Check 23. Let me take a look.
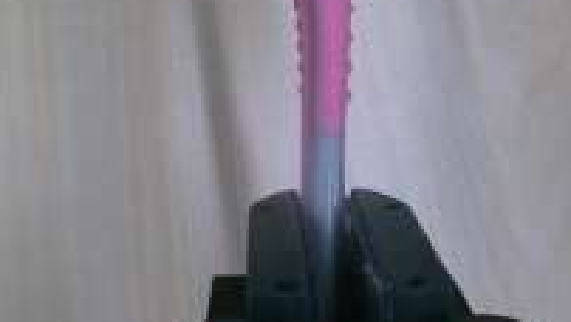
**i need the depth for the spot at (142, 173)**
16.8 cm

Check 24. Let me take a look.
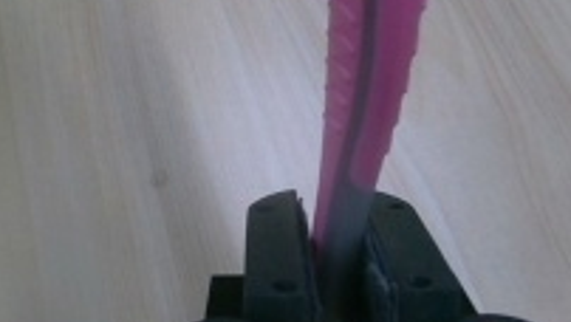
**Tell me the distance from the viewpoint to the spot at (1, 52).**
22.3 cm

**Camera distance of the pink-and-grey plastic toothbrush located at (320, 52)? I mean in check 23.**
9.0 cm

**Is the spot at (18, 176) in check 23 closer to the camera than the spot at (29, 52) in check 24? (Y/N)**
Y

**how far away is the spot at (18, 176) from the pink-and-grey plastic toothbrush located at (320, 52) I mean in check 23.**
11.0 cm

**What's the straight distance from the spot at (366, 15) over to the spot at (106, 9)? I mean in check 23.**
7.5 cm

